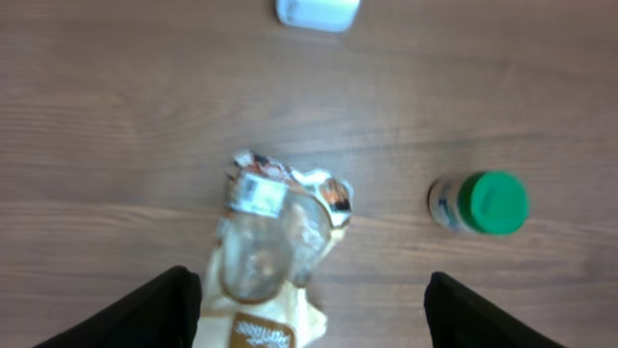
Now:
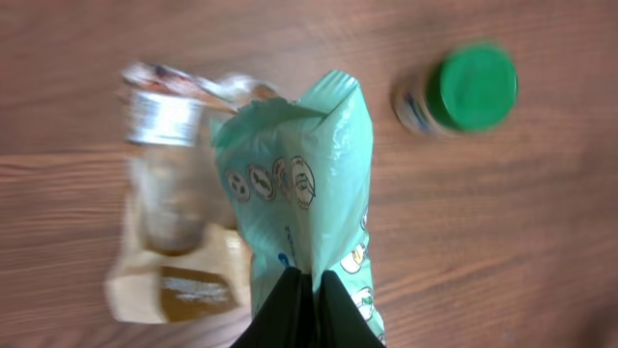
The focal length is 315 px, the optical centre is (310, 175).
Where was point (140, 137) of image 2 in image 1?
[238, 206]
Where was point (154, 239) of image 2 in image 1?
[232, 287]
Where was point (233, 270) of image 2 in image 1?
[297, 321]
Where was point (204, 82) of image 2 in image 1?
[291, 171]
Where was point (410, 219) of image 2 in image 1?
hidden
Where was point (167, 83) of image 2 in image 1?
[264, 168]
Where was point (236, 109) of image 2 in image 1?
[311, 194]
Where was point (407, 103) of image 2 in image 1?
[439, 203]
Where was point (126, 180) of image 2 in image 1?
[216, 237]
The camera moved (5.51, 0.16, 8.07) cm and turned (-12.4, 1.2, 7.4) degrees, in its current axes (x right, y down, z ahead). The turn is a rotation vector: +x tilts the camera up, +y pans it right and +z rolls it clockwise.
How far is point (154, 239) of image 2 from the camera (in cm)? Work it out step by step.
Same point in image 1: (232, 287)
Lens distortion: small
With the camera's turn undone = (232, 287) rotated by (12.4, -1.2, -7.4) degrees = (239, 224)
Disparity in x = 239 − 154 = 85 px
Pixels from centre = 239 − 310 = -71 px
Depth = (focal length × move right − pixels from centre × move ahead) ÷ disparity = (315 × 5.51 − (-71) × 8.07) ÷ 85 = (1735.65 − (-572.97)) ÷ 85 = 2308.62 ÷ 85 = 27.2 cm
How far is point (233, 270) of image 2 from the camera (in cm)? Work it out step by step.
Same point in image 1: (297, 321)
Lens distortion: small
With the camera's turn undone = (297, 321) rotated by (12.4, -1.2, -7.4) degrees = (305, 246)
Disparity in x = 305 − 233 = 72 px
Pixels from centre = 305 − 310 = -5 px
Depth = (focal length × move right − pixels from centre × move ahead) ÷ disparity = (315 × 5.51 − (-5) × 8.07) ÷ 72 = (1735.65 − (-40.35)) ÷ 72 = 1776 ÷ 72 = 24.7 cm
